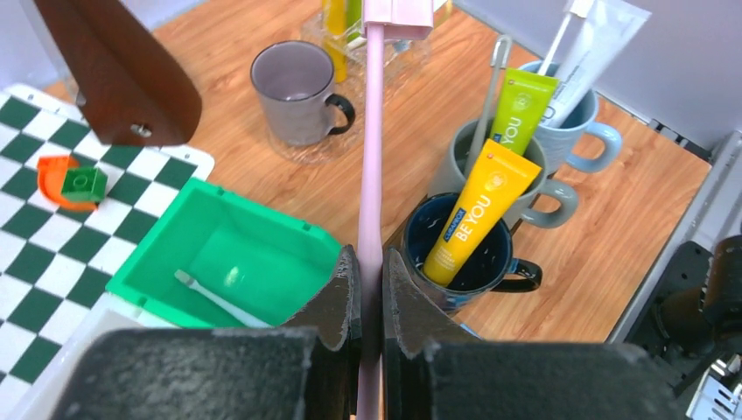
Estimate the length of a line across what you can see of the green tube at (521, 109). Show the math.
Real size ≈ 4.0 cm
Edges: (499, 99), (540, 118)
Size in pixels = √((540 - 499)² + (118 - 99)²) = 45 px
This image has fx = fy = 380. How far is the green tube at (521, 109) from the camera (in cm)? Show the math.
Depth = focal length × real size / size in pixels = 380 × 4.0 / 45 = 33.8 cm
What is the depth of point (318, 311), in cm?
8.6
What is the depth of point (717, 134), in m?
0.536
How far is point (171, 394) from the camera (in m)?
0.031
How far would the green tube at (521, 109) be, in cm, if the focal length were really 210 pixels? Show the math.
Depth = focal length × real size / size in pixels = 210 × 4.0 / 45 = 18.7 cm
